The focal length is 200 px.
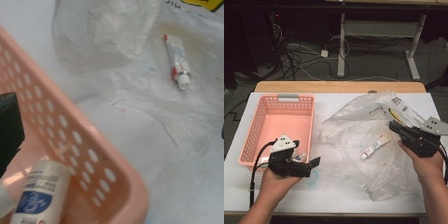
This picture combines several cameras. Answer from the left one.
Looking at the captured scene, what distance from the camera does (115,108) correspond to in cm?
23.2

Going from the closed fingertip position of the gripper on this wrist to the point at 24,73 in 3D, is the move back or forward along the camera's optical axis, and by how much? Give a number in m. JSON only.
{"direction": "forward", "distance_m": 0.035}

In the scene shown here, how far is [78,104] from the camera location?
22.7 cm

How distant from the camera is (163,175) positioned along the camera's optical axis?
193mm

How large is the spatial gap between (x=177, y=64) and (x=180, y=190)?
0.172 meters

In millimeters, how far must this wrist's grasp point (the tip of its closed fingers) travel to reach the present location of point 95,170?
46

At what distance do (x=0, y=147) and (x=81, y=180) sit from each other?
90mm

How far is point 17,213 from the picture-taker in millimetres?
127

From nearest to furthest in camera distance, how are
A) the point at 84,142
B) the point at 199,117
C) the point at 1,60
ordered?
the point at 84,142
the point at 1,60
the point at 199,117

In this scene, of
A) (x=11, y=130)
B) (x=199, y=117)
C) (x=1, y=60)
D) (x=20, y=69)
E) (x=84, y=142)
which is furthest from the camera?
(x=199, y=117)

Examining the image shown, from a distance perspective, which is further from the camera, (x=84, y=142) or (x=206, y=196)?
(x=206, y=196)

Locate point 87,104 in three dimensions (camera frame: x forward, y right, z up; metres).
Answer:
(0.229, -0.028, 0.009)

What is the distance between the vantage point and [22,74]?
0.147 metres

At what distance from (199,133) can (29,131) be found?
182 millimetres

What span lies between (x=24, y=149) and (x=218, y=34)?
40.2 cm

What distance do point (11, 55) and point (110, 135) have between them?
115 millimetres

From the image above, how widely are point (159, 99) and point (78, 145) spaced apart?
6.06 inches

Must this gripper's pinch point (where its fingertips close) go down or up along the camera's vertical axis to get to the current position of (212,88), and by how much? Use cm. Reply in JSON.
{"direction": "up", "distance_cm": 2.9}

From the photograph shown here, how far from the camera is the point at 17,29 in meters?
0.290

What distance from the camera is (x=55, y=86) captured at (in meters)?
0.127

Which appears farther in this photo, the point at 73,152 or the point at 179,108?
the point at 179,108

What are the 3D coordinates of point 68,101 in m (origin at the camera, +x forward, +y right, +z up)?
(0.121, -0.026, 0.006)

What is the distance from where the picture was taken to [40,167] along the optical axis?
5.68 inches

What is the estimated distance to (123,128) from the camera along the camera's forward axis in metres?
0.218

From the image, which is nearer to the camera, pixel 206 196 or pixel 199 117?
pixel 206 196

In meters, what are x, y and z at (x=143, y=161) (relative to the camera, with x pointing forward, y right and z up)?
(0.198, 0.031, -0.049)

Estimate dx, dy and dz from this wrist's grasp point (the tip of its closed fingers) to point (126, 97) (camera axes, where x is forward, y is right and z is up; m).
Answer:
(0.138, 0.012, 0.013)
